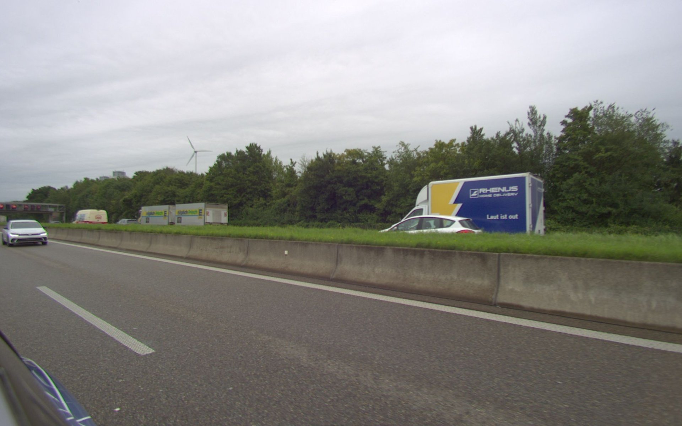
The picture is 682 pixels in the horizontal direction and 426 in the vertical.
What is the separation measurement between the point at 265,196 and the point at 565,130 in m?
48.1

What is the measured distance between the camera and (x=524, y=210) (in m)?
13.2

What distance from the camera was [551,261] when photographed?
5.30 m

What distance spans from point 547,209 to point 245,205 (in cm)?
5726

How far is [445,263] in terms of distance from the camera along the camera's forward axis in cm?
637

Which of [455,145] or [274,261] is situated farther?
[455,145]

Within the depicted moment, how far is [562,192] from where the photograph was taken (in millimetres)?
12420

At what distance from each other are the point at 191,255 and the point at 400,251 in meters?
8.24

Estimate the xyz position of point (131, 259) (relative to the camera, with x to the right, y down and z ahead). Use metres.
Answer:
(-7.49, 1.69, 12.97)

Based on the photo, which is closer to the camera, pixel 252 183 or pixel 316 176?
pixel 316 176

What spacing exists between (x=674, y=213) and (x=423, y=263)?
34.2m

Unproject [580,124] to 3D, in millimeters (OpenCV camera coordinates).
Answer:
(22646, -7815, 32772)

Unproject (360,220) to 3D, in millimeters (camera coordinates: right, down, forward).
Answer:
(3186, 1124, 46804)

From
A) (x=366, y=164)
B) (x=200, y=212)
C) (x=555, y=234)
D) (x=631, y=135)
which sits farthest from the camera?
(x=366, y=164)

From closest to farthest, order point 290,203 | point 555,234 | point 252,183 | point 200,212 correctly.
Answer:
point 555,234 → point 200,212 → point 290,203 → point 252,183

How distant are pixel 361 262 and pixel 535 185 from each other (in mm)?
8878

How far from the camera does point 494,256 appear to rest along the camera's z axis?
5.85 m

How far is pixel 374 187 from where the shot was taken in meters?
46.3

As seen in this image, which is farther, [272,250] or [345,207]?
[345,207]

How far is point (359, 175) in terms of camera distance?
150 feet

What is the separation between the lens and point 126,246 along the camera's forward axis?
16598 millimetres

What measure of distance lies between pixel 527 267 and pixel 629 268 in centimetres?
123

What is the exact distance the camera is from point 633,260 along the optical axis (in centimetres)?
467
